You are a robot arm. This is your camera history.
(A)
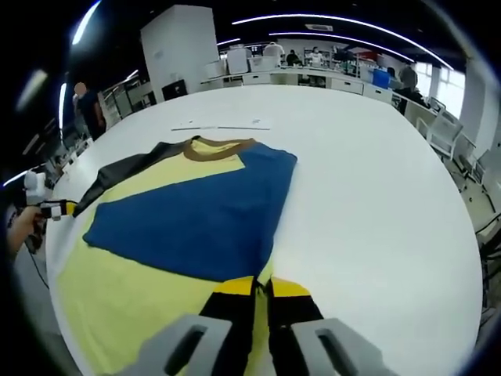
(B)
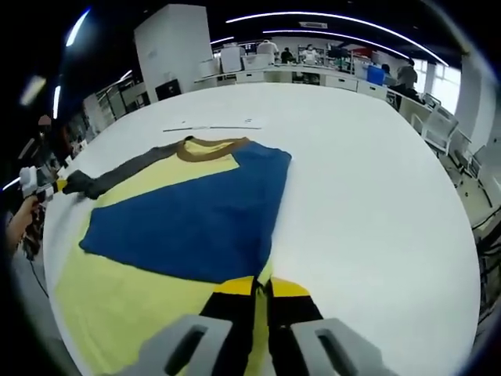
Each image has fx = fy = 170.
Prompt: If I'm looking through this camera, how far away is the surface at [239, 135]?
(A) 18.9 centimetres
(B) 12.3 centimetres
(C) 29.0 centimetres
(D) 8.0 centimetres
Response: (C)

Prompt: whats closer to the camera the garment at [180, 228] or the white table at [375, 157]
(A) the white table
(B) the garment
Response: (B)

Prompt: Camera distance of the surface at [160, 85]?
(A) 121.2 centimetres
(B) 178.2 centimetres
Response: (B)

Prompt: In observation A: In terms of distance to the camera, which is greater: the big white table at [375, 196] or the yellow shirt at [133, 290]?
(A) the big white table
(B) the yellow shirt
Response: (A)

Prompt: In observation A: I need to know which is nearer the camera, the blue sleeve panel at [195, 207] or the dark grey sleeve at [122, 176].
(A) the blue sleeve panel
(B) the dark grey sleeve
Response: (A)

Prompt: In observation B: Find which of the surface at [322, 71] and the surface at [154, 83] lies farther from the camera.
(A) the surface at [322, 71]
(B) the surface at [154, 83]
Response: (B)

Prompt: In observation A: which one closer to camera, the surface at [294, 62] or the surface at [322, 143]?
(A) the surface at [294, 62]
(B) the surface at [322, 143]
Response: (B)

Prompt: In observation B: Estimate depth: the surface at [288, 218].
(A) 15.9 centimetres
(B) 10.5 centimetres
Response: (A)

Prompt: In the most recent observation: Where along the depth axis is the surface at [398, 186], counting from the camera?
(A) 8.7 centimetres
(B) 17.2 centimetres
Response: (B)

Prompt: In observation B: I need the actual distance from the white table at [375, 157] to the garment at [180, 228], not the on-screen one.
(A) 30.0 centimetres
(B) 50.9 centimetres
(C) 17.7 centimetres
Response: (A)

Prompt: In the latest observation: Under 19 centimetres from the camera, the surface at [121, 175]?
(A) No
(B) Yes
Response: (A)

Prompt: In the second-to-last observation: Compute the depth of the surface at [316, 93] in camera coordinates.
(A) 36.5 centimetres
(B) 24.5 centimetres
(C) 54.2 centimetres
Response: (C)

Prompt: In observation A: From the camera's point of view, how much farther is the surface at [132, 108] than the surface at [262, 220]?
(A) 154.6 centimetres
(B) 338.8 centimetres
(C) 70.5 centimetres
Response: (B)

